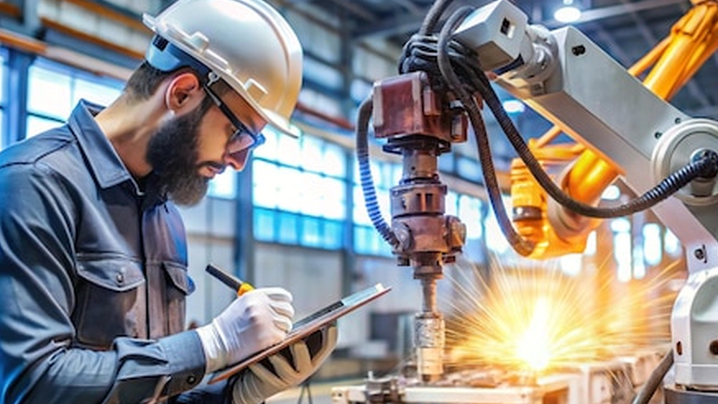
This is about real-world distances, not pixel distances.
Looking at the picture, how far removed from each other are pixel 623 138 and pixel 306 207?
12.4 metres

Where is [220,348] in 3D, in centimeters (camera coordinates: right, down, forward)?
(-27, 29, 166)

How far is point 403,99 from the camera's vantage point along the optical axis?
1.69m

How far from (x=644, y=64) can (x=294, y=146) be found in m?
10.4

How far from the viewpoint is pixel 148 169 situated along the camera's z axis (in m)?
1.88

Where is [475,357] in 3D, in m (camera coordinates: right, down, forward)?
(0.53, 0.70, 3.71)

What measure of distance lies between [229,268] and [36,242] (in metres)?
11.0

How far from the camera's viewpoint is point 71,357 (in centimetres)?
148

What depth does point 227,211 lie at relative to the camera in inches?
489

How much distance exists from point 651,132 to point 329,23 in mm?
12655

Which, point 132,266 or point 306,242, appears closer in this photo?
point 132,266

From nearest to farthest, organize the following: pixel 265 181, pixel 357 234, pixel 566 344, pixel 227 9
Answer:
pixel 227 9 < pixel 566 344 < pixel 265 181 < pixel 357 234

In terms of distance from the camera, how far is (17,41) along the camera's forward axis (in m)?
7.39

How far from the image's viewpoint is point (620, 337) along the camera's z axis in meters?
5.36

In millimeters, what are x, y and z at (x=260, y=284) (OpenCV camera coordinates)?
(-1546, 1308, 13138)

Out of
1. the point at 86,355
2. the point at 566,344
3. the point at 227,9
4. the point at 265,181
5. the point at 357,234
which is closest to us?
the point at 86,355

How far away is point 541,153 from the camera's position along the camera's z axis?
3561 mm

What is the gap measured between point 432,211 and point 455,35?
0.37 metres

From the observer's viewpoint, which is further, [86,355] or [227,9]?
[227,9]

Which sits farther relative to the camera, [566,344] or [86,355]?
[566,344]

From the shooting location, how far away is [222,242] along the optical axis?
1227 centimetres

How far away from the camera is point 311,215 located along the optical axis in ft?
46.7

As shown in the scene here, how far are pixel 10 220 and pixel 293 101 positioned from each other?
2.47 ft
